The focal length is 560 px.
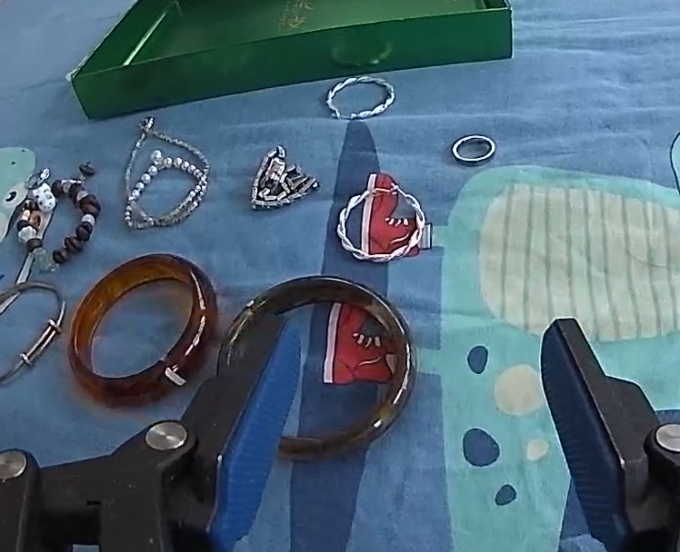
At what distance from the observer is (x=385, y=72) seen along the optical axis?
32.7cm

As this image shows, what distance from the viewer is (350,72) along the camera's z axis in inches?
12.94

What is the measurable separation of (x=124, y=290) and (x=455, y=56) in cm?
23.2

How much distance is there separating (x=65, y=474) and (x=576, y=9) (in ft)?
1.364

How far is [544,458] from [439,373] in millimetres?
49

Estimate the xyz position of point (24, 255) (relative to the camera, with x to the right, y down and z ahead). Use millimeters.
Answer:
(-192, -5, 302)

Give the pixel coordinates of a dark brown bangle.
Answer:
(317, 368)

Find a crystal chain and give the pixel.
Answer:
(167, 177)

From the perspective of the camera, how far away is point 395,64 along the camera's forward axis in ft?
1.060

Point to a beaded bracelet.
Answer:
(63,222)

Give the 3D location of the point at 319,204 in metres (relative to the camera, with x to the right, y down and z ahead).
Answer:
(-0.010, -0.034, 0.266)

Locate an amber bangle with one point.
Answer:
(145, 331)

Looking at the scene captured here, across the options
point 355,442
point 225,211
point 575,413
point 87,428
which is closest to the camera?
point 575,413

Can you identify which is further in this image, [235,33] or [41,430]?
[235,33]

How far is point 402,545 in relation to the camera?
0.170m

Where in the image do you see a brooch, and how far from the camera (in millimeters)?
(281, 183), 273 millimeters

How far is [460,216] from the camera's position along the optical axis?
24.5cm

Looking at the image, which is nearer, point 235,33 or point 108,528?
point 108,528

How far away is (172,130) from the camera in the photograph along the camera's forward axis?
0.336 meters

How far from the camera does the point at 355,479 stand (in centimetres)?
18.5

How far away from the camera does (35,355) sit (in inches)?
9.81

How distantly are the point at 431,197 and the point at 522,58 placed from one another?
13.3 cm

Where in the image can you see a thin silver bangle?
(15, 333)
